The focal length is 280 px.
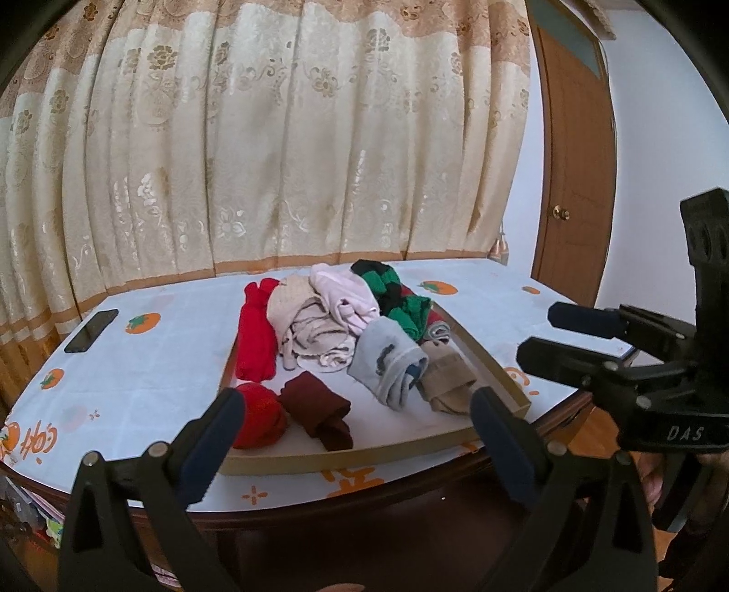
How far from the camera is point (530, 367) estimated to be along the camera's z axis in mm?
113

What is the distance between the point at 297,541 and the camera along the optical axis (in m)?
0.253

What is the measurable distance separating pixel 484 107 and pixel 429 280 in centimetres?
54.4

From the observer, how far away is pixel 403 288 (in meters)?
0.420

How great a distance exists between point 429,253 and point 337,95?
505 mm

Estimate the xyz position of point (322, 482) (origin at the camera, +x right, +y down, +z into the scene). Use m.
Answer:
(-0.027, 0.139, 0.194)

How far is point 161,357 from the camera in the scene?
330 mm

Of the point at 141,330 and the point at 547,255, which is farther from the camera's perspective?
the point at 547,255

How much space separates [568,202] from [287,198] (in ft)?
3.989

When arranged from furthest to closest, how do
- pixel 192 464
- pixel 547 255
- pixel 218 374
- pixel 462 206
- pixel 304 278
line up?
pixel 547 255 → pixel 462 206 → pixel 304 278 → pixel 218 374 → pixel 192 464

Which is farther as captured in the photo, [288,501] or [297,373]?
[297,373]

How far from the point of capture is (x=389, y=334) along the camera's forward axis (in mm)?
294

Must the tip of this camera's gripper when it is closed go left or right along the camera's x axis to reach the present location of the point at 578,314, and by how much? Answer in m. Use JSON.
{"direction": "right", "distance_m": 0.151}

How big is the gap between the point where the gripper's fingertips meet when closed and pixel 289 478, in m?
0.134

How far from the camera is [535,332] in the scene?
0.411m

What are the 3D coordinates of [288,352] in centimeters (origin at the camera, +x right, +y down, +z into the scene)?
(-7.7, 4.6, 30.4)

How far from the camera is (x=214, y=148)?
1.562 feet

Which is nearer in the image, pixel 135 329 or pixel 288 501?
pixel 288 501

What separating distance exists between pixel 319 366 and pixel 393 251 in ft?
1.639

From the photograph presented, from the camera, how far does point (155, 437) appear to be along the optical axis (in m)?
0.209

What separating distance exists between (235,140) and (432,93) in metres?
0.501

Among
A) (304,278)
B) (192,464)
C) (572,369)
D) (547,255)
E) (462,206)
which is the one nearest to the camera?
(192,464)

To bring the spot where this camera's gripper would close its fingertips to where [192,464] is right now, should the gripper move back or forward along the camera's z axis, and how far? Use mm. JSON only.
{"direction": "back", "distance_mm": 66}

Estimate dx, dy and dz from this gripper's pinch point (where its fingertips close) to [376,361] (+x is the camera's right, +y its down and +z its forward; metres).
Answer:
(0.022, 0.019, 0.161)

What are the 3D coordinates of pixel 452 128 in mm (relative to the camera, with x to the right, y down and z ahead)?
(253, -484, 587)

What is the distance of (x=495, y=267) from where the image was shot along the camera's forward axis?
0.761 m

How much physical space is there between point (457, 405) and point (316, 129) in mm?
609
